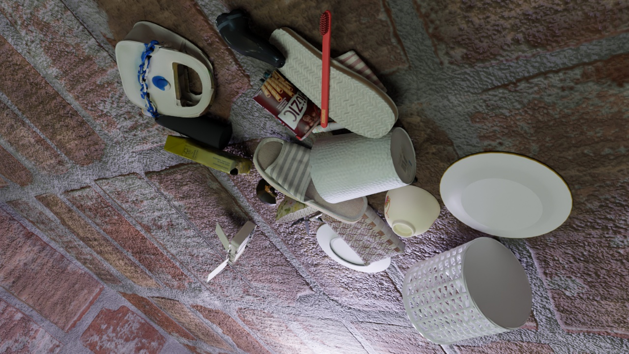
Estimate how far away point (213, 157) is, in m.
1.036
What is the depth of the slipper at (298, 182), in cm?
96.3
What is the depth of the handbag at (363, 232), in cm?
107.2
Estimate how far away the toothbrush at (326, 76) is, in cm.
73.8
